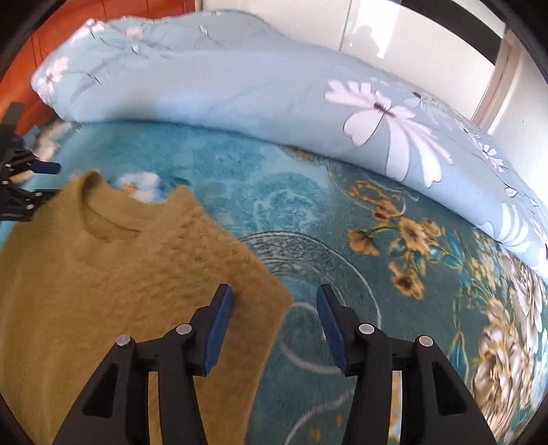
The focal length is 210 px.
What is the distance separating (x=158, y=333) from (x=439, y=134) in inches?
14.56

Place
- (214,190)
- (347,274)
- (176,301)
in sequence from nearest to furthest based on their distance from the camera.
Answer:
(176,301) < (347,274) < (214,190)

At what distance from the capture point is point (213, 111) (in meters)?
0.218

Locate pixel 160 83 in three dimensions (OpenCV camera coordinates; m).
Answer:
(-0.184, -0.251, 0.241)

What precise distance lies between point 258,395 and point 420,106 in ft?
1.552

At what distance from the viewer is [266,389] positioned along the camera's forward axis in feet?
0.332

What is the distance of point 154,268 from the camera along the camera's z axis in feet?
0.436

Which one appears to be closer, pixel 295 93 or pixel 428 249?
pixel 428 249

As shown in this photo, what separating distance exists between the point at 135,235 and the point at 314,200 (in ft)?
0.507

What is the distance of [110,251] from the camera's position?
0.138 meters

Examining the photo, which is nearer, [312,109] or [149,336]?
[149,336]

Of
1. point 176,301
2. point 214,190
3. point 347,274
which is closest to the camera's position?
point 176,301

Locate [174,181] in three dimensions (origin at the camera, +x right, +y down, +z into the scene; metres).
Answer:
(-0.095, -0.054, 0.185)

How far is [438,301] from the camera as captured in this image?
0.133 m

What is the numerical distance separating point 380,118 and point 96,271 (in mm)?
307

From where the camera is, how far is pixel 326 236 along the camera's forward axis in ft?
0.527

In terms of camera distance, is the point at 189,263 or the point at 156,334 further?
the point at 189,263

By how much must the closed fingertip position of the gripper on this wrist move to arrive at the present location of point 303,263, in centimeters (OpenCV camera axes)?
(2.1, -1.9, 1.8)

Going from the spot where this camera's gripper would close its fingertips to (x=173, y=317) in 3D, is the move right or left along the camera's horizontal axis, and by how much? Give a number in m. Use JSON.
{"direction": "left", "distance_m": 0.064}

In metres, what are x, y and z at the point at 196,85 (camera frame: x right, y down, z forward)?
(-0.103, -0.207, 0.221)

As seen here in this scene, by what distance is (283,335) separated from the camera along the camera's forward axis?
12.1 centimetres

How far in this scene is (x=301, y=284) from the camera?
0.139 metres

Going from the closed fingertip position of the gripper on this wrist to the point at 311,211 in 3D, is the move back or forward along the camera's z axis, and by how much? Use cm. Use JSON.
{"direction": "forward", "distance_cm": 4.3}

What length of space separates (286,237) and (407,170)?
15.1cm

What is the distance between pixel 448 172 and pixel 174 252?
0.918 feet

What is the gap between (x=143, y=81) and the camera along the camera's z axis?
26.0cm

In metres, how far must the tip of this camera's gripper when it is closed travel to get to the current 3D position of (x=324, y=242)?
0.057
